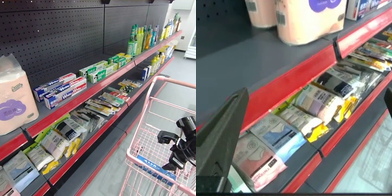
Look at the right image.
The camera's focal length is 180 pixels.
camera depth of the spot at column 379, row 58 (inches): 40
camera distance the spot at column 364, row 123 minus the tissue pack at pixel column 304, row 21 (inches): 34
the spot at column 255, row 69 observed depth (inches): 12
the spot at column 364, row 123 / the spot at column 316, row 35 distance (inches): 39
